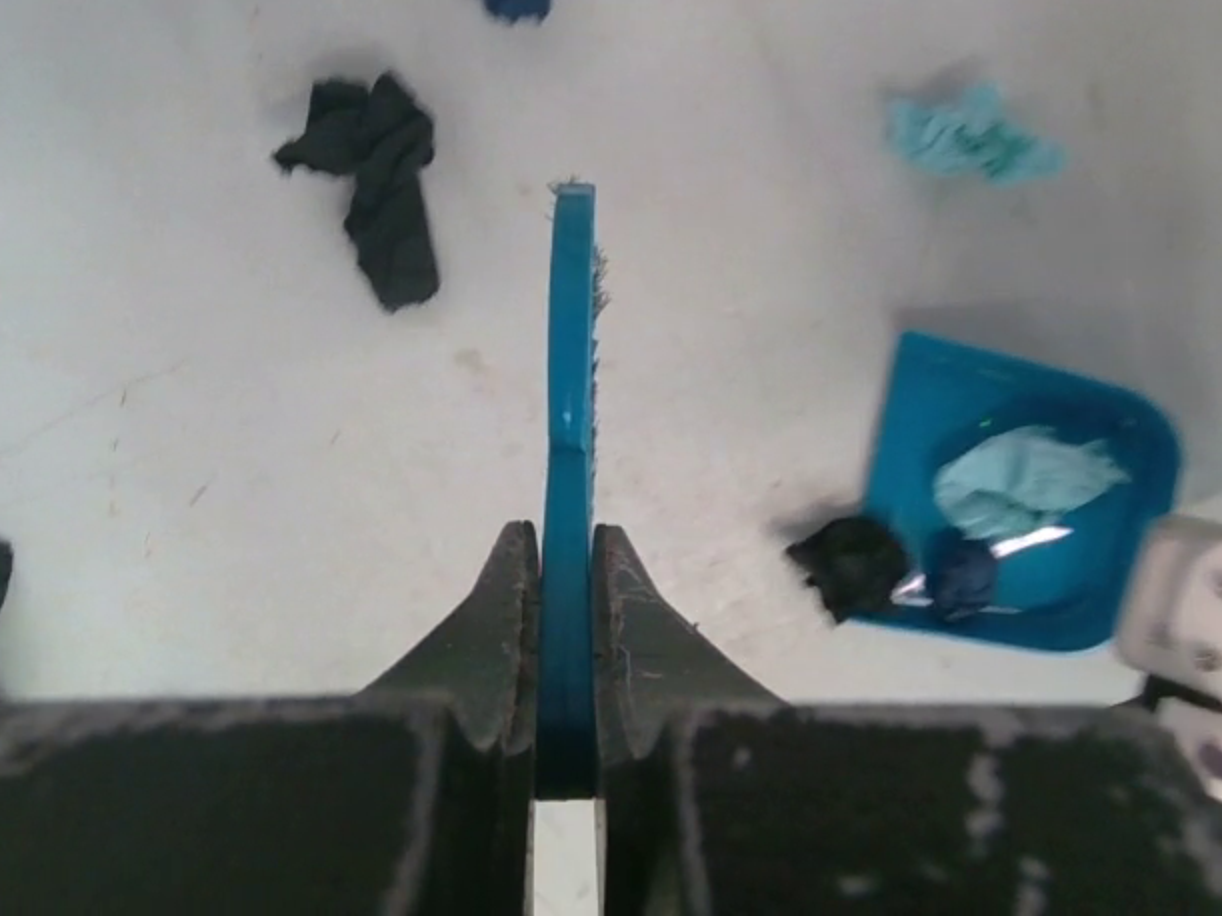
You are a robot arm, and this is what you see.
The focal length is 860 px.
In the real scene, the black wad located at (851, 563) and the navy wad located at (961, 575) are separated by 0.049 m, point to point.
From one end to the other, the cyan wad located at (1023, 477) is roughly 0.068 m.
